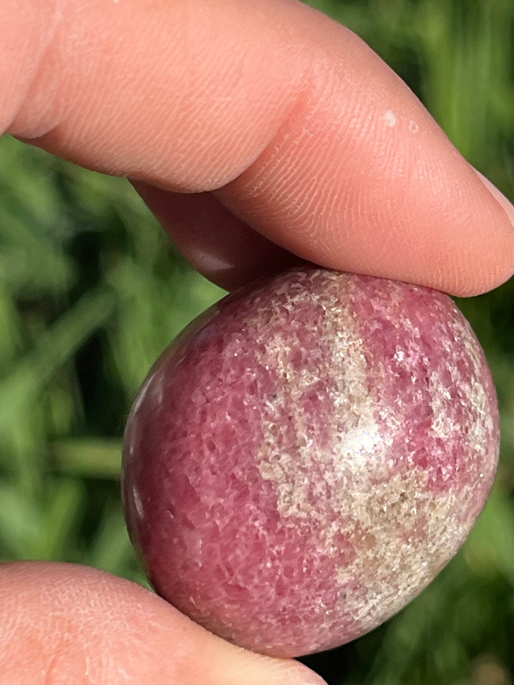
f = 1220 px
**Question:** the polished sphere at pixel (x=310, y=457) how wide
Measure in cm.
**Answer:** 3 cm

